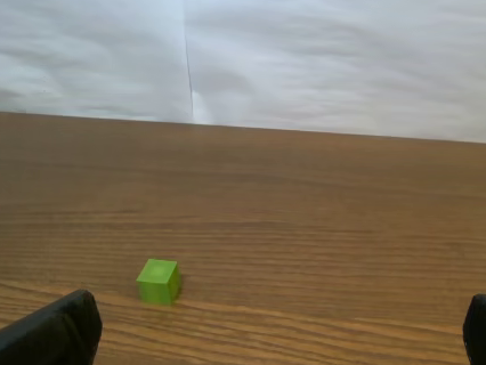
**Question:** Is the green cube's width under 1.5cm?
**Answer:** no

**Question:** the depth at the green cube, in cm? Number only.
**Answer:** 30.8

